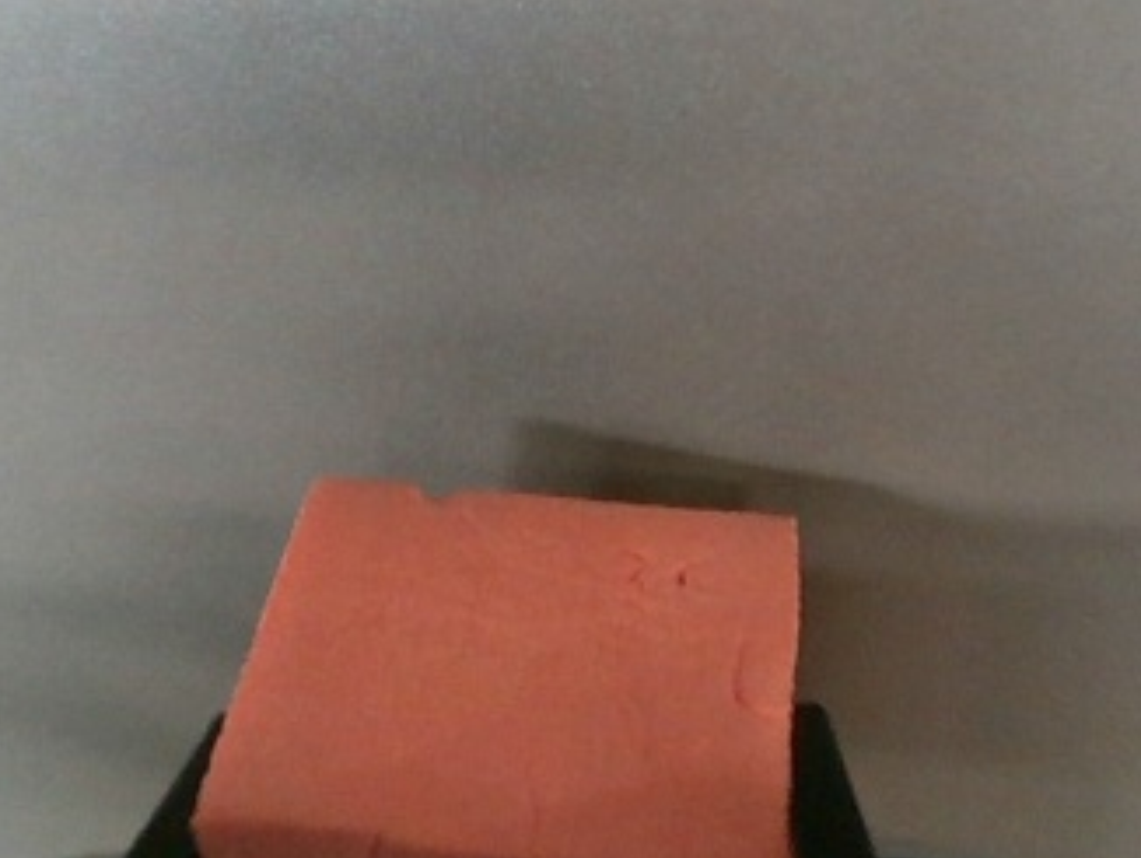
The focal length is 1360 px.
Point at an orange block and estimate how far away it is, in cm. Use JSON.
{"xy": [498, 796], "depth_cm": 12.5}
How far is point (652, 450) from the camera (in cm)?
17.3
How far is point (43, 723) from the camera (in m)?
0.21
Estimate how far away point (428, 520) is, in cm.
14.9
